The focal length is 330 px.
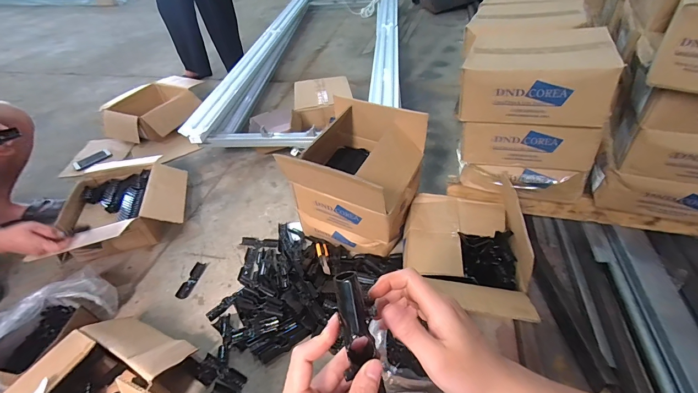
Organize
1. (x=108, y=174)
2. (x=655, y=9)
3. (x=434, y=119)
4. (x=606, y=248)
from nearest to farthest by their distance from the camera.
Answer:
(x=655, y=9)
(x=606, y=248)
(x=108, y=174)
(x=434, y=119)

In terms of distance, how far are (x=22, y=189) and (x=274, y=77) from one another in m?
1.380

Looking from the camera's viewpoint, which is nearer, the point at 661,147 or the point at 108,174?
the point at 661,147

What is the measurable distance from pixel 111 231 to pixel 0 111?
589 millimetres

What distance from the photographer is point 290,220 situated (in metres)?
1.195

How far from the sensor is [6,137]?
93.1cm

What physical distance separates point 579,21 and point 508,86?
0.392m

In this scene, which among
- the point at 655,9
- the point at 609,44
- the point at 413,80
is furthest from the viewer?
the point at 413,80

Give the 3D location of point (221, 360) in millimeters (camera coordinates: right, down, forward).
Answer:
(-324, 417, 849)

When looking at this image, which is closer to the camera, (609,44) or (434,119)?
(609,44)

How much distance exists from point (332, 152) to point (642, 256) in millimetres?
929

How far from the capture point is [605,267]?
90.7 centimetres

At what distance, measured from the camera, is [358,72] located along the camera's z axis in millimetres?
2037

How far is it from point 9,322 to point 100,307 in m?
0.198

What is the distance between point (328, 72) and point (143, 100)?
1037 mm

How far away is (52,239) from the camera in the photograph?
82.6 cm

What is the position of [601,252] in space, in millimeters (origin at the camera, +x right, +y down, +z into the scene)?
(708, 158, 934)

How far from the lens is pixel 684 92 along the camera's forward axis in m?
0.651

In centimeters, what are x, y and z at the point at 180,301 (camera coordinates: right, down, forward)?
(-50.1, 31.1, 99.1)

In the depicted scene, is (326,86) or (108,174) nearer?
(108,174)

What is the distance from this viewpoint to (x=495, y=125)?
84.3cm

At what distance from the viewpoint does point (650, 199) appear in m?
0.845

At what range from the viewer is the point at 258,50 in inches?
74.72
